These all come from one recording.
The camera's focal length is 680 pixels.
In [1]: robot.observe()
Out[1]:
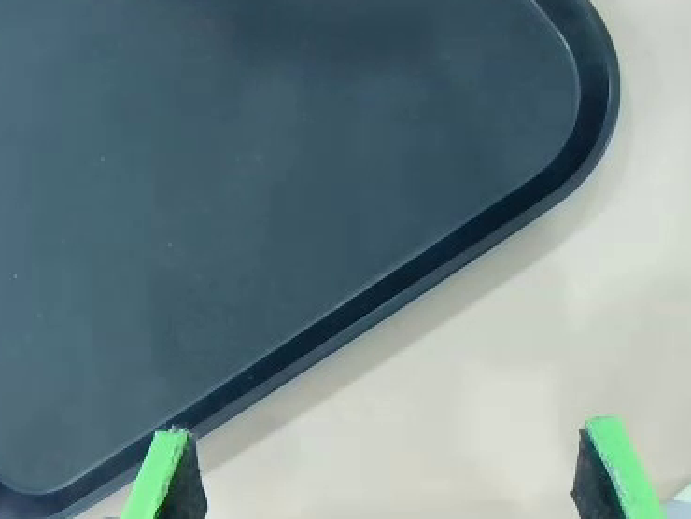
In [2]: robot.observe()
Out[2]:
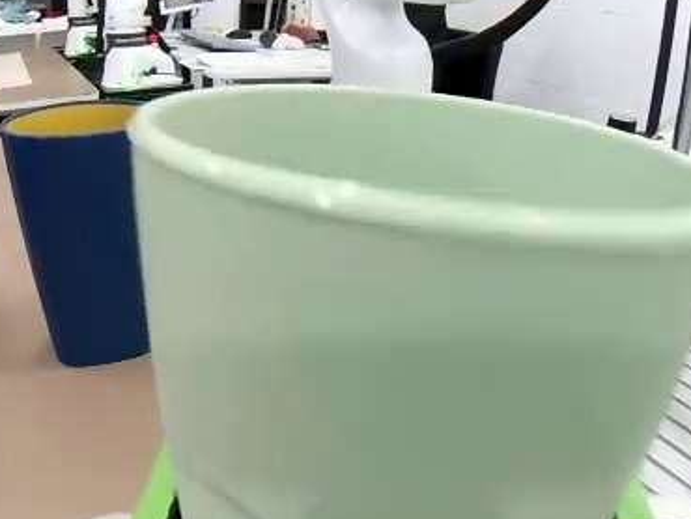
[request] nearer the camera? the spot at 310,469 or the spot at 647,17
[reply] spot at 310,469
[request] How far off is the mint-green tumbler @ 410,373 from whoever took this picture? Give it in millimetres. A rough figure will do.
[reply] 62
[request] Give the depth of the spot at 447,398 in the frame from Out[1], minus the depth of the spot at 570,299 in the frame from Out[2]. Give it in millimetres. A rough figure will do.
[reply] 187
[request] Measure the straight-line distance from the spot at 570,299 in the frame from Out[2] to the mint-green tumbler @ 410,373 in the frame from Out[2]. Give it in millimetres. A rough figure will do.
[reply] 16
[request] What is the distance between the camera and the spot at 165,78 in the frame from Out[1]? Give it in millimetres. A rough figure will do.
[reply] 279
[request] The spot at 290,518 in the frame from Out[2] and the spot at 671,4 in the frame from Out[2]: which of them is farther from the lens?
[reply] spot at 671,4 in the frame from Out[2]
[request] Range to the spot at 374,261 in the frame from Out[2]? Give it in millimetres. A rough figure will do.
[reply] 58
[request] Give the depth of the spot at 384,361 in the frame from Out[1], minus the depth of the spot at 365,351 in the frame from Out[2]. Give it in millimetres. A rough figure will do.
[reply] 191
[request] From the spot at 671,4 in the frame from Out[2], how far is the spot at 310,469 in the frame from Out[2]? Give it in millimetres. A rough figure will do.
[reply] 1407
